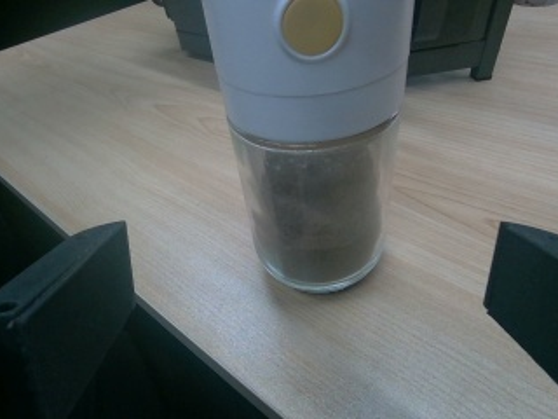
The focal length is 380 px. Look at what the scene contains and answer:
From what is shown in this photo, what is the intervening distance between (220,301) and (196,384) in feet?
0.113

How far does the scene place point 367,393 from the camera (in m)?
0.130

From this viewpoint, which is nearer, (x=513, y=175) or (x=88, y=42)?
(x=513, y=175)

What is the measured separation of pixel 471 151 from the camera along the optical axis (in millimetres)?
228

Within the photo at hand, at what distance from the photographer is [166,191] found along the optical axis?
0.230m

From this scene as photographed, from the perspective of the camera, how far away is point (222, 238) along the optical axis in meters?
0.195

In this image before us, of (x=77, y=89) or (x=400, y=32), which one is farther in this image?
(x=77, y=89)

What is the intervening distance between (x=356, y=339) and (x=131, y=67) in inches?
14.83

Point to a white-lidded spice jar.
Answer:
(311, 175)

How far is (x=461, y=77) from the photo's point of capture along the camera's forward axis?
301 millimetres

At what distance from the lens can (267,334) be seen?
0.495 feet

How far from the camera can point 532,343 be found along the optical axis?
0.081m

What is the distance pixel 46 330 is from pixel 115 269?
0.024 metres

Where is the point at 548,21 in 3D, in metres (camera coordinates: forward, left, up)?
(0.371, -0.263, 0.183)

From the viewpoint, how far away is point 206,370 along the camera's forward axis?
14.9 centimetres

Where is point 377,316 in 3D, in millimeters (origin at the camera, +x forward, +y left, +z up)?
(151, -39, -43)

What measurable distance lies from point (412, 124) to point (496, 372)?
170 mm

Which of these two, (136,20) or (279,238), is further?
(136,20)
